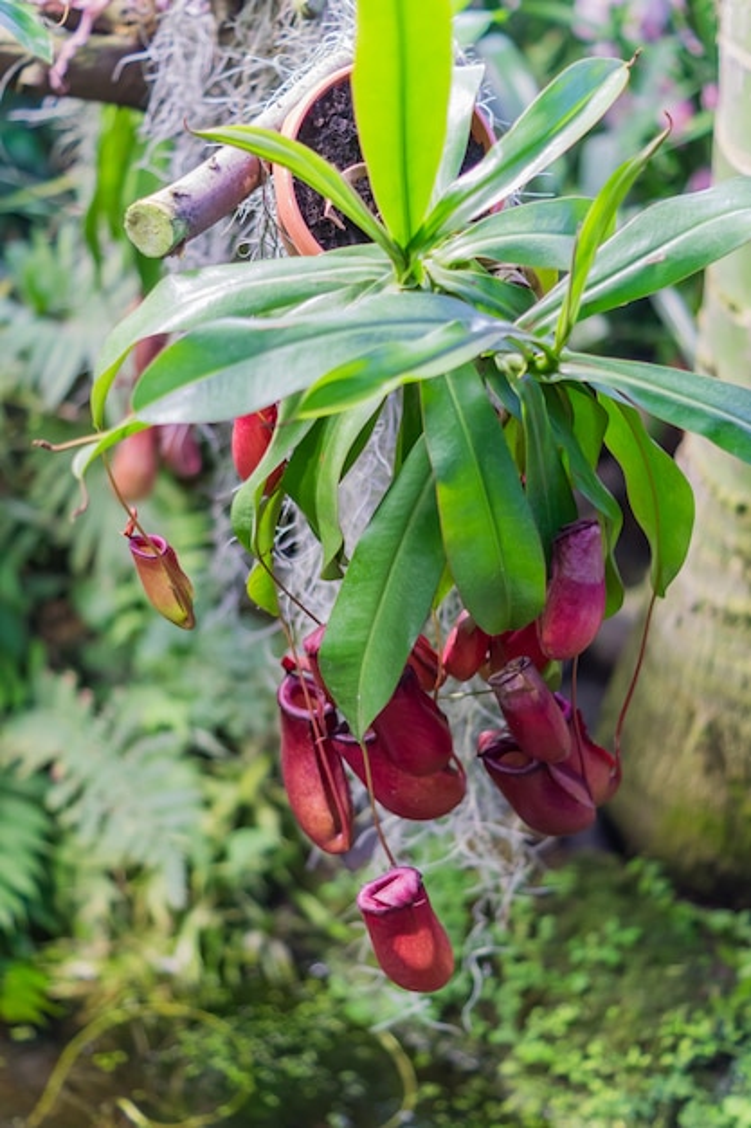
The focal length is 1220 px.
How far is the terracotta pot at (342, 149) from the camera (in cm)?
94.3
